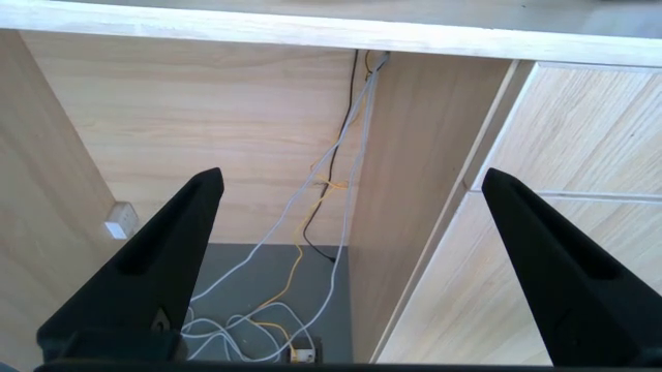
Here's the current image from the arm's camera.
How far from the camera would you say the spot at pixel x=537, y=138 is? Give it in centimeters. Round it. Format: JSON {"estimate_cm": 27}
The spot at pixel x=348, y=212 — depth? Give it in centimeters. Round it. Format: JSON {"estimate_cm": 108}
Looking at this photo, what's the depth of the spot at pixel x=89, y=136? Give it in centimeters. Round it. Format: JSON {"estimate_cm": 87}
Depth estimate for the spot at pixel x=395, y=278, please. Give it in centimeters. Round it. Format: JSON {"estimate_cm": 55}
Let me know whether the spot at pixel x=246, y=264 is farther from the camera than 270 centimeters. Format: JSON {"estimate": false}
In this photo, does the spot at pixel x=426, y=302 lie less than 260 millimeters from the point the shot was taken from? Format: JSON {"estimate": false}
